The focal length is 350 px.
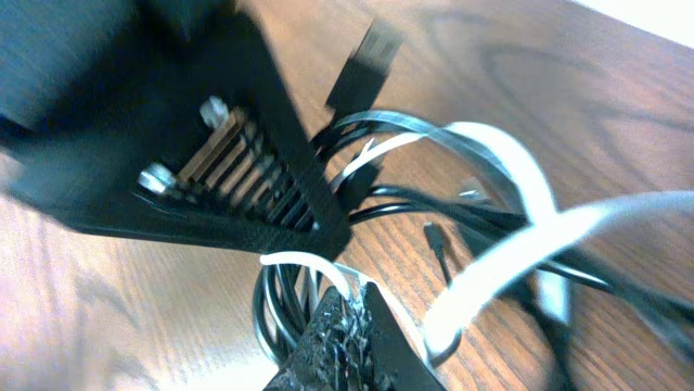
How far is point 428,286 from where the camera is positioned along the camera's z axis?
0.911ft

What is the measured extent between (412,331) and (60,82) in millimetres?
262

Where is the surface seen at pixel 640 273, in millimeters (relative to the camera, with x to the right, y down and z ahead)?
(208, 56, 244)

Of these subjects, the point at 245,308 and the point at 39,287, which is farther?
the point at 39,287

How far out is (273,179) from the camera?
10.5 cm

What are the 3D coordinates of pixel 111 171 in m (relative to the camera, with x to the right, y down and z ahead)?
(-0.050, -0.005, 0.075)

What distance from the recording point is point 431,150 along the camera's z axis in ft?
1.066

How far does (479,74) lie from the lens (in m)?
0.345

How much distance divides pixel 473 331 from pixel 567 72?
0.817 ft

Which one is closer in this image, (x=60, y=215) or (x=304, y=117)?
(x=60, y=215)

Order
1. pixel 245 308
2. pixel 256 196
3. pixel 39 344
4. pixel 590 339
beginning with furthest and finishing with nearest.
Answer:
pixel 39 344 → pixel 245 308 → pixel 590 339 → pixel 256 196

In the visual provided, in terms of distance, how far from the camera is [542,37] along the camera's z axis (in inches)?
13.53

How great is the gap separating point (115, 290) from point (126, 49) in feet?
1.197

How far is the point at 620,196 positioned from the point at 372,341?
0.288 metres

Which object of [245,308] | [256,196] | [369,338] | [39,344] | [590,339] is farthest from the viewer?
[39,344]

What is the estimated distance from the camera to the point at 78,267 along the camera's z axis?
37.8 centimetres

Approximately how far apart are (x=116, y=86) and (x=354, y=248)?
0.252 metres

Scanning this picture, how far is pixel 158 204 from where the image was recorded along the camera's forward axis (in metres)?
0.084

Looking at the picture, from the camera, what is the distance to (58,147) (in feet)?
0.226

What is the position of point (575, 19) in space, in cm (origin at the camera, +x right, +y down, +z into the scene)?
(22.8, -17.2, 34.3)

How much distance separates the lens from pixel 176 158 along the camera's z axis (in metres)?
0.083

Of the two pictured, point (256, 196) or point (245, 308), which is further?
point (245, 308)

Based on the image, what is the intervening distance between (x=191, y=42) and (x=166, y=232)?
0.046 m
